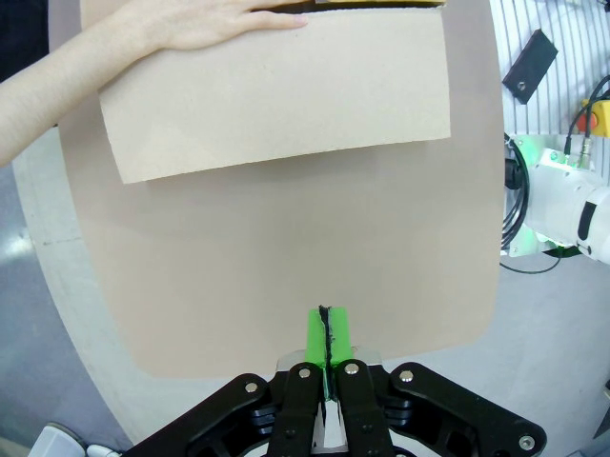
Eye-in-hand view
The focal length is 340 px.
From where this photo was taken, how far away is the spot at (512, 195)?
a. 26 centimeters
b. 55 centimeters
b
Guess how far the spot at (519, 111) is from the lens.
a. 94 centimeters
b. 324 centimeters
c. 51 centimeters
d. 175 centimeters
c
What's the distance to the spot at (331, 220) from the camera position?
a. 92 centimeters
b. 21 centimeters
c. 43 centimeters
c
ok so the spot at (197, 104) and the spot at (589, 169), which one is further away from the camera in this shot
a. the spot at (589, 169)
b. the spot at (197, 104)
a
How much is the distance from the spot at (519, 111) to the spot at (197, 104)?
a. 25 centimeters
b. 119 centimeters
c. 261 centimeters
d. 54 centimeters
d
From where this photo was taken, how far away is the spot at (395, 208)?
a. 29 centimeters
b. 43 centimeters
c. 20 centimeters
b
